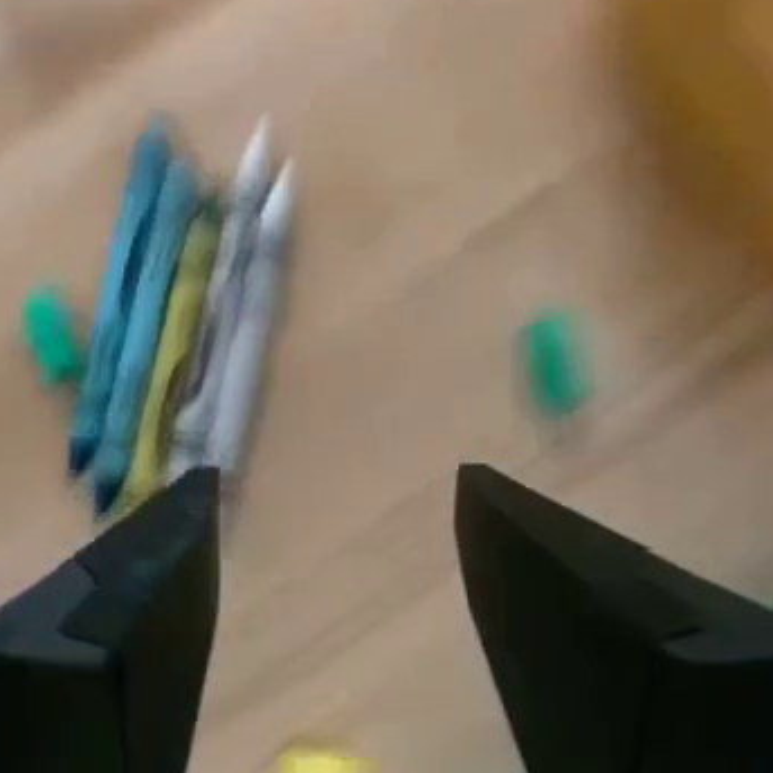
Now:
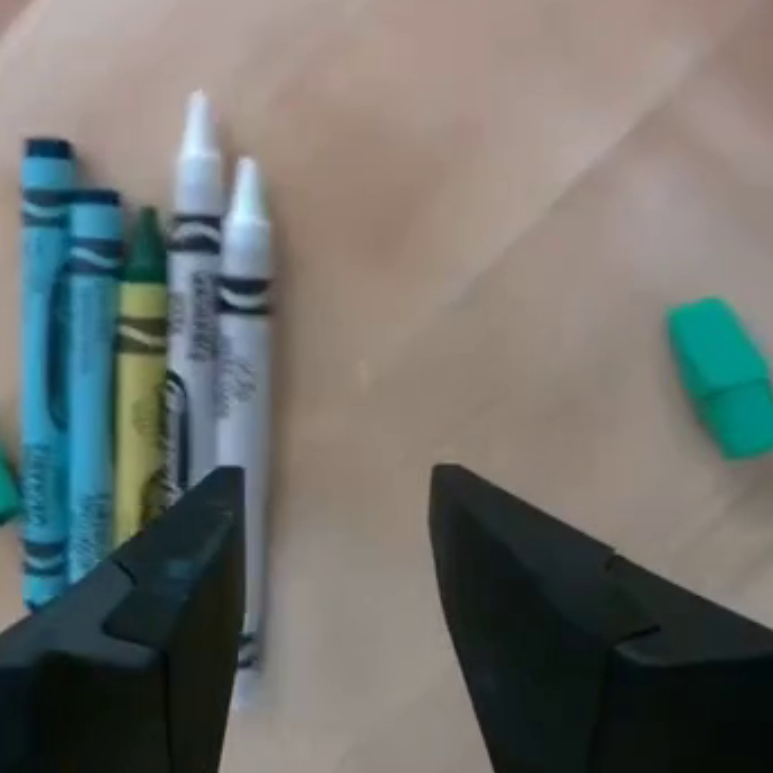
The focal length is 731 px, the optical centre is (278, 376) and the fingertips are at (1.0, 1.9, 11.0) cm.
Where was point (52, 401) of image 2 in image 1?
[124, 298]
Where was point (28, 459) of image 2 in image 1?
[97, 334]
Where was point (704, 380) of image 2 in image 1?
[548, 367]
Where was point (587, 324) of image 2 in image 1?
[482, 317]
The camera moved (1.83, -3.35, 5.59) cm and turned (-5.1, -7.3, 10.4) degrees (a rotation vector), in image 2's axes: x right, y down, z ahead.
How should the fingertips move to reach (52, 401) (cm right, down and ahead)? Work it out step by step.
Same point in image 1: (124, 298)
Lens distortion: small
Without the rotation = (124, 298) rotated by (5.1, 7.3, -10.4) degrees = (200, 255)
Parallax in x = 200 - 52 = 148 px
Pixels from centre = 200 - 278 = -78 px
Depth = (focal length * move right - pixels from centre * move ahead) / parallax = (731 * 1.83 - (-78) * 5.59) / 148 = (1337.73 - (-436.02)) / 148 = 1773.75 / 148 = 12.0 cm
Right of the camera = (x - centre x) * depth / focal length = (52 - 278) * 12.0 / 731 = -3.7 cm
Down from the camera = (y - centre y) * depth / focal length = (401 - 376) * 12.0 / 731 = 0.4 cm
Offset = (right, down, depth) - fingertips = (-3.7, 0.4, 12.0) - (1.0, 1.9, 11.0) = (-4.7, -1.5, 1.0) cm
Between the fingers? maybe
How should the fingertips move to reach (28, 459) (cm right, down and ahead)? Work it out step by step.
Same point in image 1: (97, 334)
Lens distortion: small
Without the rotation = (97, 334) rotated by (5.1, 7.3, -10.4) degrees = (182, 295)
Parallax in y = 295 - 459 = -164 px
Pixels from centre = 295 - 376 = -81 px
Depth = (focal length * move down - pixels from centre * move ahead) / parallax = (731 * (-3.35) - (-81) * 5.59) / (-164) = (-2448.85 - (-452.79)) / (-164) = -1996.06 / (-164) = 12.2 cm
Right of the camera = (x - centre x) * depth / focal length = (28 - 278) * 12.2 / 731 = -4.2 cm
Down from the camera = (y - centre y) * depth / focal length = (459 - 376) * 12.2 / 731 = 1.4 cm
Offset = (right, down, depth) - fingertips = (-4.2, 1.4, 12.2) - (1.0, 1.9, 11.0) = (-5.2, -0.5, 1.2) cm
Between the fingers? no
